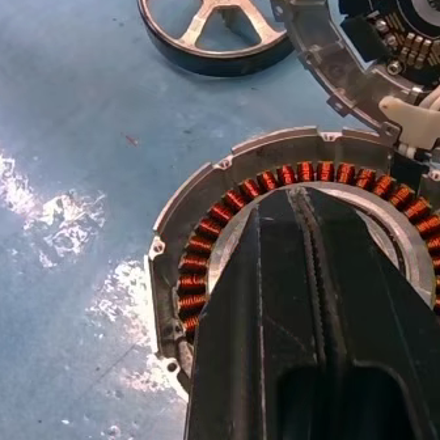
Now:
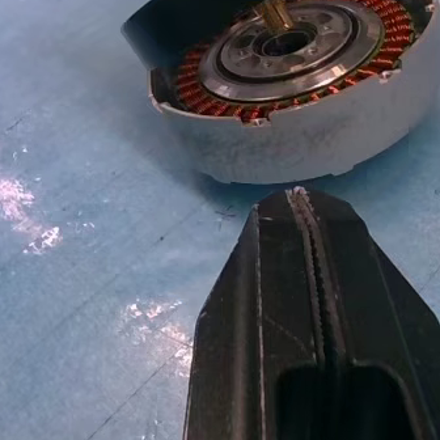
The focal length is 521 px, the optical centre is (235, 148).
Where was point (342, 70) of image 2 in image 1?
hidden
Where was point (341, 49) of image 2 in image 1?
hidden
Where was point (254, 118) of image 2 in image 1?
hidden
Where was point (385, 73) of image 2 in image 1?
hidden
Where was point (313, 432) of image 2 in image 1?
on the gripper
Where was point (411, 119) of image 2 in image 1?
out of view
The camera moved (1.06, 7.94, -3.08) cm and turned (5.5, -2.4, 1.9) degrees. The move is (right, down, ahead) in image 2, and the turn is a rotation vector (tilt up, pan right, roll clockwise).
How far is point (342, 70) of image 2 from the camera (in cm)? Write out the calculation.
Match in image 1: hidden, so can't triangulate
Depth ≈ 15.0 cm
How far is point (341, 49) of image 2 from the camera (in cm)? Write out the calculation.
Match in image 1: hidden, so can't triangulate
Depth ≈ 15.7 cm
